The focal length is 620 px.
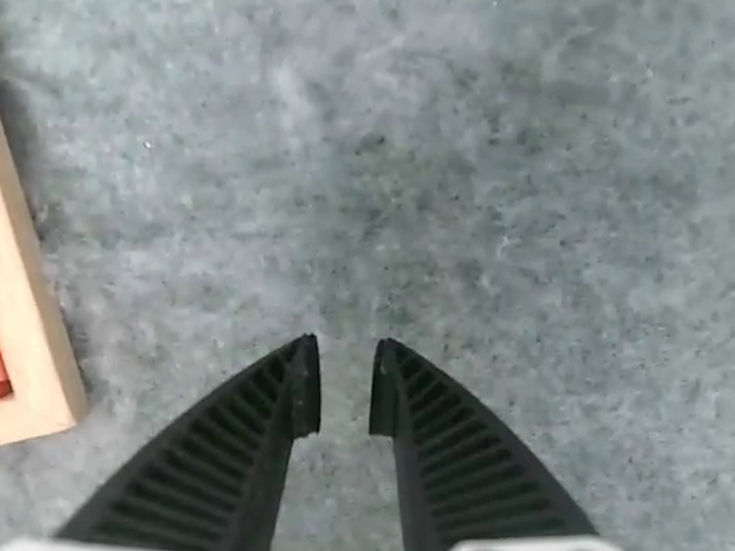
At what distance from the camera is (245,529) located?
86 millimetres

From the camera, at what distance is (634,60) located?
13.0 cm

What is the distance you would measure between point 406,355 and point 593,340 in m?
0.047

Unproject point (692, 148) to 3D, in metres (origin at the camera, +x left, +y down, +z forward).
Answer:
(-0.070, -0.028, 0.134)

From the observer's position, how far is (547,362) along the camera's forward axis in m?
0.142

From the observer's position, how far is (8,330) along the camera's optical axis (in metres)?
0.128

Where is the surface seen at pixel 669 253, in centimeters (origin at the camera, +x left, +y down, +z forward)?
(-6.7, -0.5, 13.8)

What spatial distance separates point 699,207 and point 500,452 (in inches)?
3.07

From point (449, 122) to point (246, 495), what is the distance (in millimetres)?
84

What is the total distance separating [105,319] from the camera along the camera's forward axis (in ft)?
0.450

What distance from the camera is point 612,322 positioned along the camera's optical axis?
0.141m

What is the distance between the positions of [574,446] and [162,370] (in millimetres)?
96

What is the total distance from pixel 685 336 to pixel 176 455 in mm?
112

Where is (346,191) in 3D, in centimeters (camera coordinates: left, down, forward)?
(0.5, -1.8, 13.3)

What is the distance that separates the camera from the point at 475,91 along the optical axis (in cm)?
13.0

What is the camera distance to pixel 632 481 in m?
0.148

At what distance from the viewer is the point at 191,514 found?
84mm

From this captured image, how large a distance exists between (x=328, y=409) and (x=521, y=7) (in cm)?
9.6
